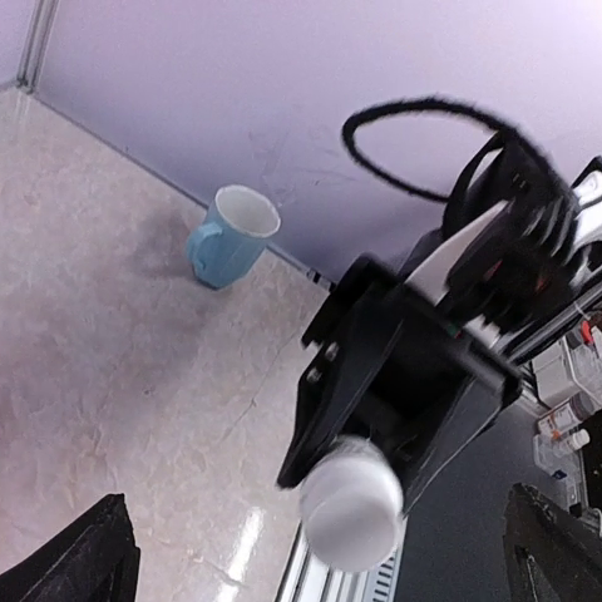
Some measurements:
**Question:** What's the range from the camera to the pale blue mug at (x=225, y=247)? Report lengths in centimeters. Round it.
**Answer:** In this image, the depth of the pale blue mug at (x=225, y=247) is roughly 48 centimeters.

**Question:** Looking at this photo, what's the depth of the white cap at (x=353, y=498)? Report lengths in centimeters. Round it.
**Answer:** From where the picture was taken, the white cap at (x=353, y=498) is about 11 centimeters away.

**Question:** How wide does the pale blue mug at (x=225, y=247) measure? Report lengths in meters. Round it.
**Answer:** The breadth of the pale blue mug at (x=225, y=247) is about 0.08 meters.

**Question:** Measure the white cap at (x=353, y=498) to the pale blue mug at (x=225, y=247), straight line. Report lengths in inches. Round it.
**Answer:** Between the white cap at (x=353, y=498) and the pale blue mug at (x=225, y=247), the distance is 16 inches.

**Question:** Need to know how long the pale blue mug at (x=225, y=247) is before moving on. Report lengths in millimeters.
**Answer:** Based on the photo, the length of the pale blue mug at (x=225, y=247) is estimated at 125 millimeters.

